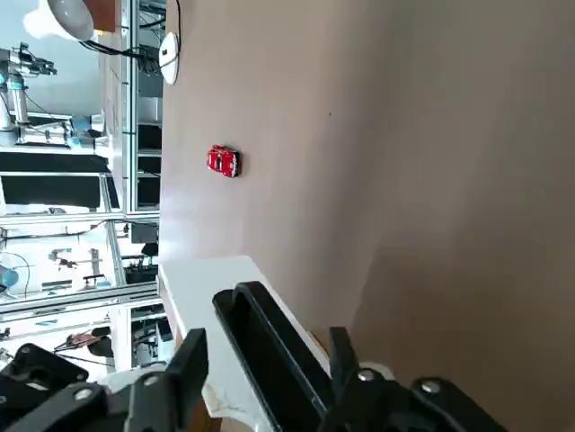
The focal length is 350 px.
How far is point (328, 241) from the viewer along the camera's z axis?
0.401m

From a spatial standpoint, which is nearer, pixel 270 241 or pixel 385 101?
pixel 385 101

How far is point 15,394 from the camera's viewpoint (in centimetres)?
25.3

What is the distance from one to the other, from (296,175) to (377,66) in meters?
0.174

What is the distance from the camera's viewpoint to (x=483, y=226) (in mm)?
241

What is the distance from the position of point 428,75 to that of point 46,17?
0.834m

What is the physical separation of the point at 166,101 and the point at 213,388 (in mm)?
1115

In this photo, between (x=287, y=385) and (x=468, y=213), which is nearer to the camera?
(x=287, y=385)

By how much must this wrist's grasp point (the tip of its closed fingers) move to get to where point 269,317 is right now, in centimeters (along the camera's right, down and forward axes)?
(-0.2, 0.2, 4.3)

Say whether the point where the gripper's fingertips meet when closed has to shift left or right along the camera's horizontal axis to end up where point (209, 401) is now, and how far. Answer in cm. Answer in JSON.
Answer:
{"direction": "left", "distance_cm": 3.3}

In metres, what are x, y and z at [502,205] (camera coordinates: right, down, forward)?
(0.142, -0.008, 0.230)

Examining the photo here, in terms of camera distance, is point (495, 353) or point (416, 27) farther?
point (416, 27)

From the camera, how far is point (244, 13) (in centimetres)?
56.8

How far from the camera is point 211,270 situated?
283 mm

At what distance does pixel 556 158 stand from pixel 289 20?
0.368m

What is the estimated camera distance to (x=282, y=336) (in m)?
0.189

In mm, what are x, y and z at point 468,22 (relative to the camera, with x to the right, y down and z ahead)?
(127, -137, 244)

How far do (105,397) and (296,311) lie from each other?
38.2 centimetres

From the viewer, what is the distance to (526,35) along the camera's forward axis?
21.2 centimetres

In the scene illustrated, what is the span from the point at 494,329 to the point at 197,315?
0.204 m

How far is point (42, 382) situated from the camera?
0.880ft

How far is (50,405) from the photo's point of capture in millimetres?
97

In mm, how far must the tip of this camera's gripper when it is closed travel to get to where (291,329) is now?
40

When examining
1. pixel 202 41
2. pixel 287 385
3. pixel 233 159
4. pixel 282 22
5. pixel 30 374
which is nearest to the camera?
pixel 287 385

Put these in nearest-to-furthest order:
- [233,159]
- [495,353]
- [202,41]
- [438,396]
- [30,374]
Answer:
1. [438,396]
2. [495,353]
3. [30,374]
4. [233,159]
5. [202,41]

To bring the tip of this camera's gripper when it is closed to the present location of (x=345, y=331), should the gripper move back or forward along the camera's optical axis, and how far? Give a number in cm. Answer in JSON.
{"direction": "back", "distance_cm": 1.9}

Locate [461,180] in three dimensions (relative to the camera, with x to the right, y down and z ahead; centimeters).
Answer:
(12.7, -2.7, 25.4)
